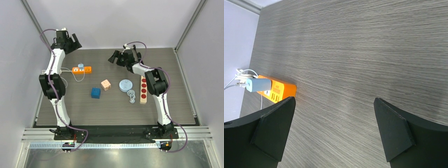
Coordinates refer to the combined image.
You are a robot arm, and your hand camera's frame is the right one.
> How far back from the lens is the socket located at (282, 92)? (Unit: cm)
It's 29.1 centimeters away.
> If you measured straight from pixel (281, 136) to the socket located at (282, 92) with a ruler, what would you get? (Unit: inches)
It's about 7.6 inches.
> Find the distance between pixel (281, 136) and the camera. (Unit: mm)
Roughly 114 millimeters.
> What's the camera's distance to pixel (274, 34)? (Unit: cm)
Close to 41.7 centimeters.
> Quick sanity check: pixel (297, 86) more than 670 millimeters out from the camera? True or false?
false
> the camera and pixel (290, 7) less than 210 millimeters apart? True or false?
false
